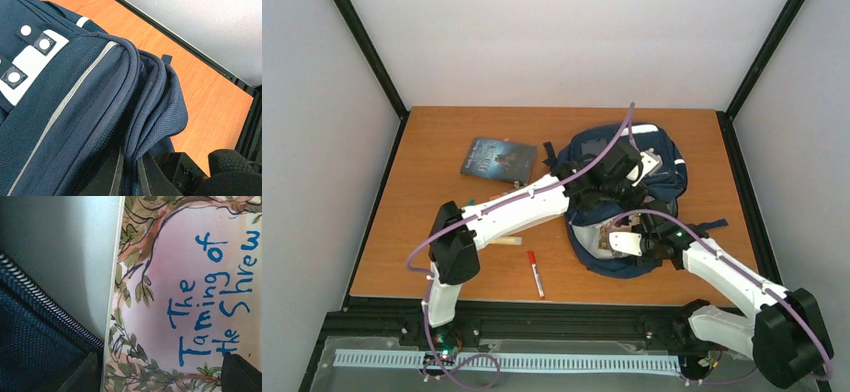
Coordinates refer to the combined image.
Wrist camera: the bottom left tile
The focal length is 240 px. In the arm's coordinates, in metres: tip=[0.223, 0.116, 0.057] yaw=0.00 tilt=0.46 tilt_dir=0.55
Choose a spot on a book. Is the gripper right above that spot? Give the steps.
Book: at (205, 287)
Spot straight below the gripper: (152, 355)
Offset right in the image ≈ 0.025 m
Offset up in the image ≈ 0.028 m
Image right, in the arm's axes = (cos(yaw), sin(yaw)) = (cos(0.00), sin(0.00)) = (1.000, 0.000)
Image up, in the arm's axes = (-sin(yaw), cos(yaw)) = (0.000, 1.000)
Move = offset right · image right + offset up · image up = 0.025 · (1.000, 0.000) + 0.028 · (0.000, 1.000) = (0.025, 0.028) m
Target = tip + move = (0.223, 0.116) + (0.025, 0.028) = (0.248, 0.144) m
Length of the move = √(0.025² + 0.028²) = 0.038 m
Lined up (within 0.02 m)? 0.038 ≥ 0.02, so no
